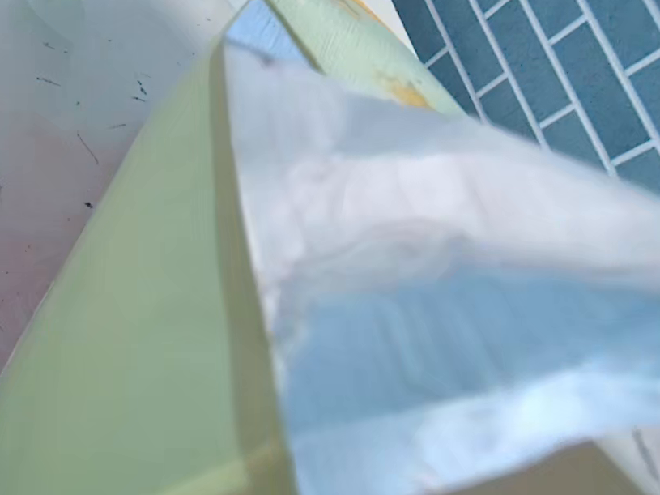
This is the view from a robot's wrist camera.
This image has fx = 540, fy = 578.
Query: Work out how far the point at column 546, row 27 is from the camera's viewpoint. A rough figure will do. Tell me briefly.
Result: That's 58 cm.
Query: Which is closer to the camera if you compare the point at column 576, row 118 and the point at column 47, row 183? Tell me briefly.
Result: Looks like the point at column 47, row 183.
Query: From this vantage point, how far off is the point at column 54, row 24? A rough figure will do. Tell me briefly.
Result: I'd estimate 28 cm.
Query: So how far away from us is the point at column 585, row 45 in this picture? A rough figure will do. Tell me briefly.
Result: 56 cm.
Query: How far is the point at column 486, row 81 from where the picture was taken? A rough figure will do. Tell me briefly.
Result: The point at column 486, row 81 sits about 62 cm away.
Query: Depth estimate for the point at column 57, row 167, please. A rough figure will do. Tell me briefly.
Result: Maybe 25 cm.
